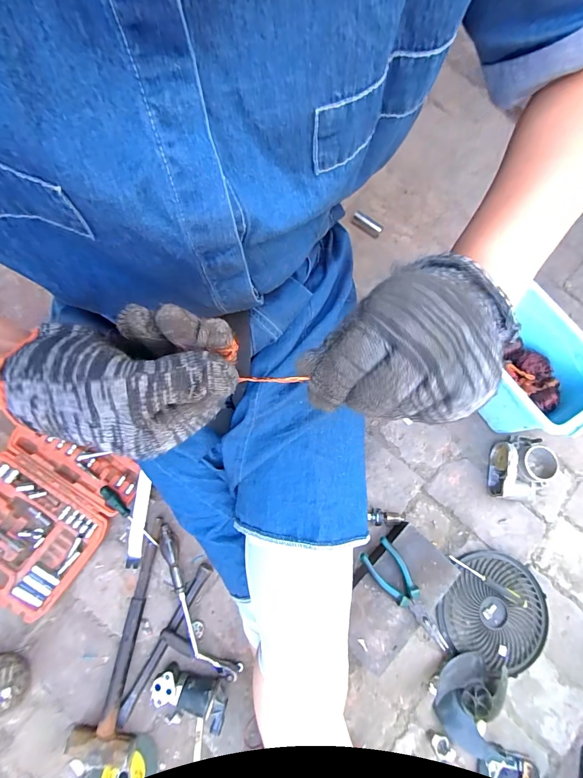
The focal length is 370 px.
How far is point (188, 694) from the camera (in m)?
0.570
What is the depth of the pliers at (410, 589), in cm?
61.3
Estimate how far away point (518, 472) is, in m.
0.687
